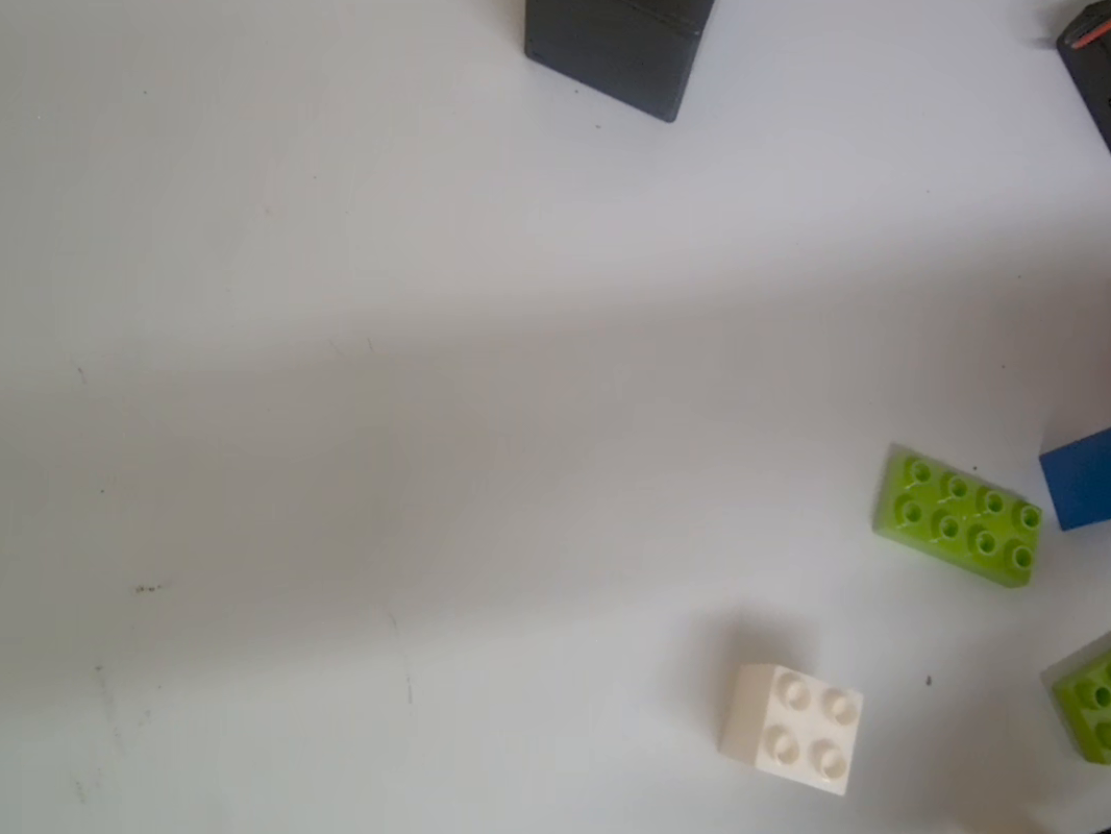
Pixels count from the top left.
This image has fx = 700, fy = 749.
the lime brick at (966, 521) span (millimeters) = 63
